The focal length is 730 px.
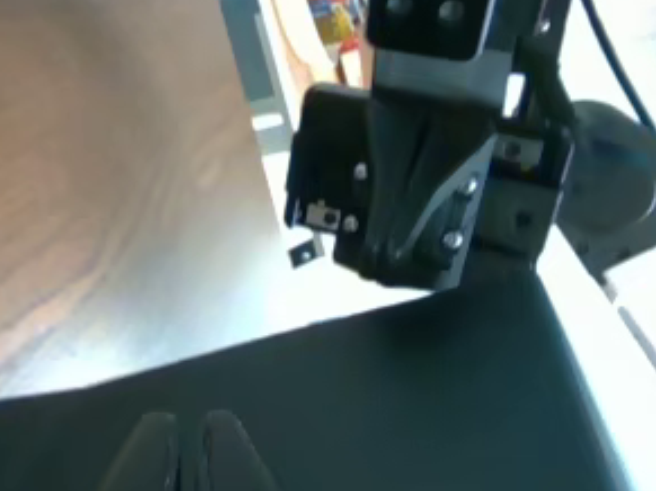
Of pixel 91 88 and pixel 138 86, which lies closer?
pixel 91 88

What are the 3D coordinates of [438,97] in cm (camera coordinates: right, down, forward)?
(4.0, -5.6, 28.6)

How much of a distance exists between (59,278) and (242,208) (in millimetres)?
431

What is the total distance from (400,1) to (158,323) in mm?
379

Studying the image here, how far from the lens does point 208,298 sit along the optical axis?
694mm

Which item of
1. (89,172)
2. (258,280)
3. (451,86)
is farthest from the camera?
(258,280)

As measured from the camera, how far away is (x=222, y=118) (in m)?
0.844

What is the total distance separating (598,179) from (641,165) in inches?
0.73

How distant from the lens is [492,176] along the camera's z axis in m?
0.300

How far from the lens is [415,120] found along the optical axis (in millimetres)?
269

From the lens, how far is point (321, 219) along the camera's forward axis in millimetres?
308

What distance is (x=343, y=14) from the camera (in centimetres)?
137.2

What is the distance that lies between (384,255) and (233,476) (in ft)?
0.501

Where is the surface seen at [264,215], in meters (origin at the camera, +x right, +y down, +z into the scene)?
(-0.084, -0.039, 0.946)

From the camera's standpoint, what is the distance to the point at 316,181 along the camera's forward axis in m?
0.305

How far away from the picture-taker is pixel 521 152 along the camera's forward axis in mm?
294

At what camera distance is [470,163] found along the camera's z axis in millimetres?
259

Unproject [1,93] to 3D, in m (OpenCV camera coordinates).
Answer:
(-0.194, -0.090, 0.406)

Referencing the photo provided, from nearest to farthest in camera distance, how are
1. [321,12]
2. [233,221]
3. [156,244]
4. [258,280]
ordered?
[156,244], [233,221], [258,280], [321,12]

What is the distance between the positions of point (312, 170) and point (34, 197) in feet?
0.688

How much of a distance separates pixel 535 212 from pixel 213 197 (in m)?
0.498

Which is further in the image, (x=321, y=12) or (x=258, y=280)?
(x=321, y=12)

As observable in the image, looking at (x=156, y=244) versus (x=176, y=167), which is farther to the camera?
(x=176, y=167)
